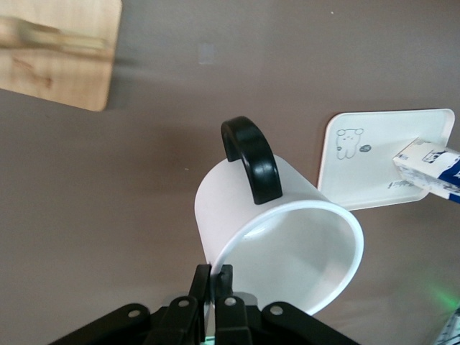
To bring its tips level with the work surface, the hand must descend 336 mm.
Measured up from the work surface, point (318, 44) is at 0 mm.
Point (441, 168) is 99 mm above the work surface.
